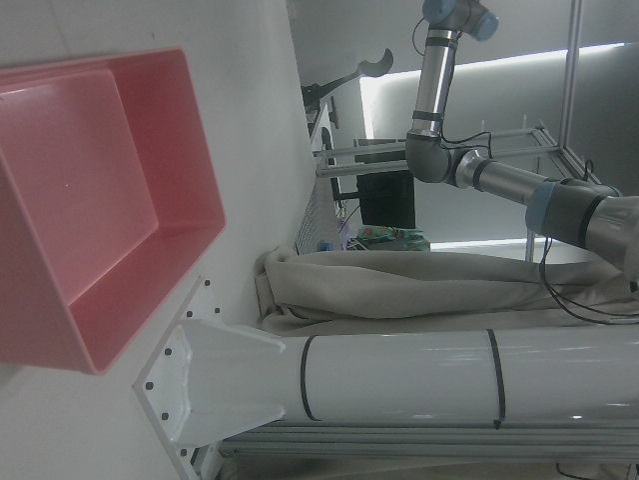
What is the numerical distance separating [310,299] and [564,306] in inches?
20.85

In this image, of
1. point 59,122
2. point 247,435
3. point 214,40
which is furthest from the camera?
point 214,40

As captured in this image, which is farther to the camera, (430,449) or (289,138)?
(289,138)

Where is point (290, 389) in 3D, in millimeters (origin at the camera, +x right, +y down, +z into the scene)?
(-45, 213, 648)

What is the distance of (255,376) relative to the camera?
66.3cm

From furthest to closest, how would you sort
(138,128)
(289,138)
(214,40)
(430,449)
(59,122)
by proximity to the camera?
(289,138), (214,40), (430,449), (138,128), (59,122)

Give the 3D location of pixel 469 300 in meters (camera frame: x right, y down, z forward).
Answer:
(0.326, 0.138, 1.014)

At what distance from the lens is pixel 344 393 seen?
0.632 metres

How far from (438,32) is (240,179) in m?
0.653

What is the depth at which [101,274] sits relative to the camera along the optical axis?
0.537 m

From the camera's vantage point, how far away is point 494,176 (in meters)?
1.222

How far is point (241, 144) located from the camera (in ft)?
3.369

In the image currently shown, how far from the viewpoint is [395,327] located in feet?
3.322

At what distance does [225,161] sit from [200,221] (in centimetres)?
30.6

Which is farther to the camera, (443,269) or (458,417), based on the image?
(443,269)

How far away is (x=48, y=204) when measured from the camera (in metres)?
0.466

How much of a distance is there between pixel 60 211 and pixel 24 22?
189 millimetres

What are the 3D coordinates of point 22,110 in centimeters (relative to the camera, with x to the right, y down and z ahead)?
(-28.8, -12.2, 44.1)

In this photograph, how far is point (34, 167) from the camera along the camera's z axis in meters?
0.452

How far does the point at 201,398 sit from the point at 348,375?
0.223 m

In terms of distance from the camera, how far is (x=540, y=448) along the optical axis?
0.698m

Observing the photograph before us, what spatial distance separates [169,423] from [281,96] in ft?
3.381

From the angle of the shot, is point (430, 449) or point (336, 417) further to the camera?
point (430, 449)
